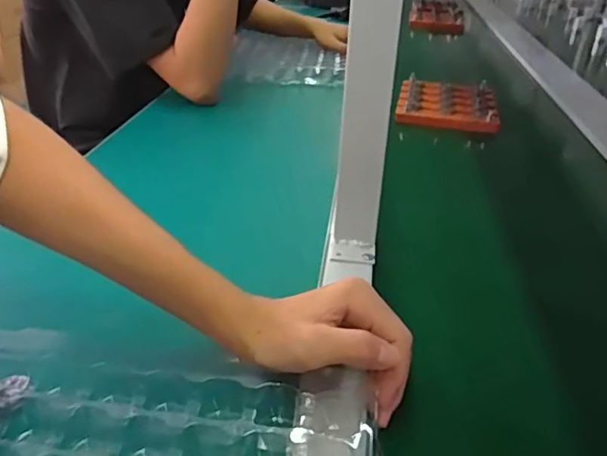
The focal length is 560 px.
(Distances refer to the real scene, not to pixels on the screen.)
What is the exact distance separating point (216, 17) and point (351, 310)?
633mm

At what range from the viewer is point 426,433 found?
810 millimetres

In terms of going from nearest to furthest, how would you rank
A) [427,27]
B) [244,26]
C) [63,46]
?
[63,46], [244,26], [427,27]

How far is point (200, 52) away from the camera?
819 mm

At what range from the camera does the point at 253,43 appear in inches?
46.28

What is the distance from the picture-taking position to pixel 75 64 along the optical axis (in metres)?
0.90

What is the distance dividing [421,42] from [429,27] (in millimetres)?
46

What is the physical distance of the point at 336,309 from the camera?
12.75 inches

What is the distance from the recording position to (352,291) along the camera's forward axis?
33.0 centimetres

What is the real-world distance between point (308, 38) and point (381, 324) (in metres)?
0.97

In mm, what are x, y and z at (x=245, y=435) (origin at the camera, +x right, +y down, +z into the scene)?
(-32, 113, 308)

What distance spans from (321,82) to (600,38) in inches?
37.50

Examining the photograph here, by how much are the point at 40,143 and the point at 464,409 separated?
700 millimetres

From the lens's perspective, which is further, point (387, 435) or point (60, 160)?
point (387, 435)

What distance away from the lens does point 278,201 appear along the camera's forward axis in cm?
81.1

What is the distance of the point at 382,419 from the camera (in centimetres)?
32.9

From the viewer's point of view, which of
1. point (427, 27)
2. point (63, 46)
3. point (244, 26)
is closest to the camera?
point (63, 46)

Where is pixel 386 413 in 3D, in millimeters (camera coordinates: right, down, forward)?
(48, 108, 329)

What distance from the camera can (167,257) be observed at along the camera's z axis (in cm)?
32.9

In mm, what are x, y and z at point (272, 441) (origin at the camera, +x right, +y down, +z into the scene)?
(-17, 116, 306)

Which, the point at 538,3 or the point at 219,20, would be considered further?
the point at 538,3

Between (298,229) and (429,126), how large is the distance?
25.6 centimetres

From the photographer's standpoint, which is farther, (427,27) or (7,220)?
(427,27)
